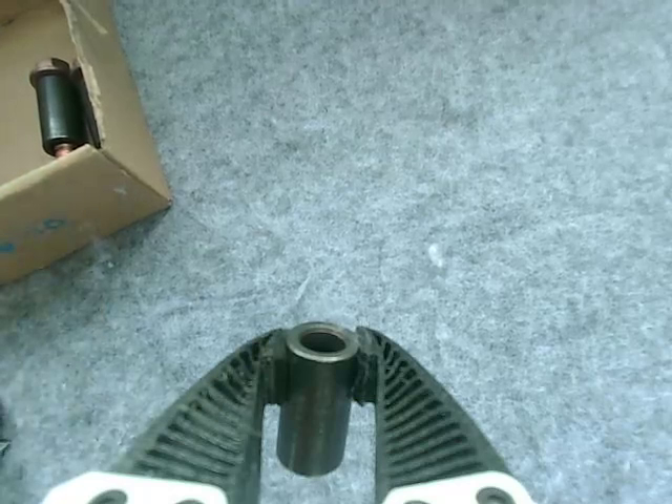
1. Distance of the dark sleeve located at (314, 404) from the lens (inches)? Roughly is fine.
Maybe 4 inches.
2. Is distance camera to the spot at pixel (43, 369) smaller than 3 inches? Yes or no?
no
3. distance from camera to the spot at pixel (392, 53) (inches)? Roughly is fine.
The camera is 9 inches from the spot at pixel (392, 53).
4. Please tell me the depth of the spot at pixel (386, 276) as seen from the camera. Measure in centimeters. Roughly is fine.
19 centimeters, roughly.
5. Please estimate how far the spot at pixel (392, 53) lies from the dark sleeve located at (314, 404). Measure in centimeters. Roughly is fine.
About 17 centimeters apart.
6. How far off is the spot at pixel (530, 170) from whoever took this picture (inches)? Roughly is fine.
About 8 inches.
